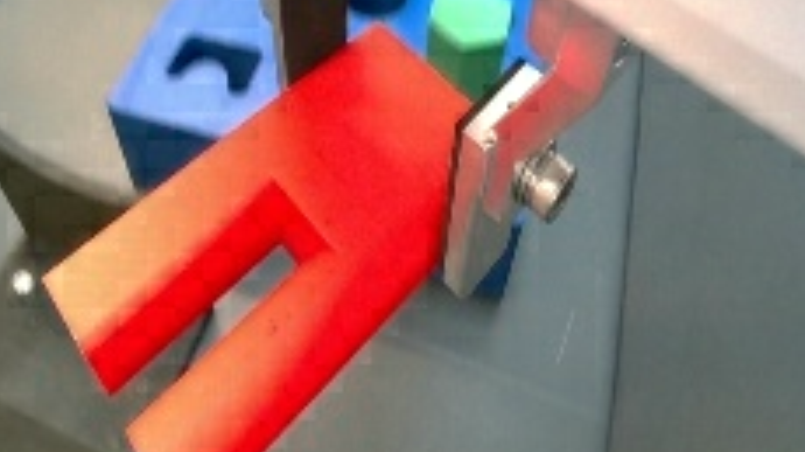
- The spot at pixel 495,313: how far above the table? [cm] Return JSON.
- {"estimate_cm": 0.0}
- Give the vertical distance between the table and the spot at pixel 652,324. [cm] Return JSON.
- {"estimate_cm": 2.0}
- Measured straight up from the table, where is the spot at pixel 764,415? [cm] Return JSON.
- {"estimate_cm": 5.7}
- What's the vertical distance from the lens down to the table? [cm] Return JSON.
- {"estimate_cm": 25.0}
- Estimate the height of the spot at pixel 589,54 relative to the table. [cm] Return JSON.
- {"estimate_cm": 18.9}
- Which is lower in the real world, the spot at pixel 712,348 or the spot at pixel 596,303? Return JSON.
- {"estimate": "spot at pixel 596,303"}
